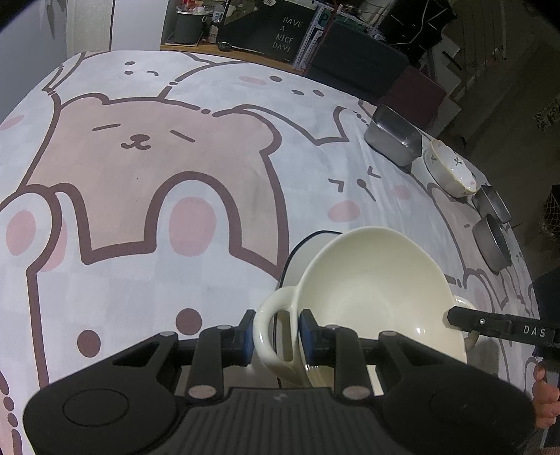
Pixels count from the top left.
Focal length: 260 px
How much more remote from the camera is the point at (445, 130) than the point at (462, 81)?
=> 86.9 centimetres
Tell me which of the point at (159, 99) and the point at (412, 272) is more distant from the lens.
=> the point at (159, 99)
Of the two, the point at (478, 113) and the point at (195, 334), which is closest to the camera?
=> the point at (195, 334)
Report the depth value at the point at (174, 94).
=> 31.1 centimetres
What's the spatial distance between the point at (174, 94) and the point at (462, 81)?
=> 257.8 centimetres
